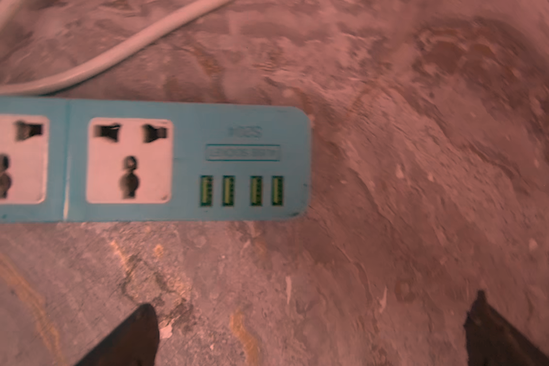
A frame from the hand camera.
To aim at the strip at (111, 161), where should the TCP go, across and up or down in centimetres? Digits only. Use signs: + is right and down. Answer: -9, -2
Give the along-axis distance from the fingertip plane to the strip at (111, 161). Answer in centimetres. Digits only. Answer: 6
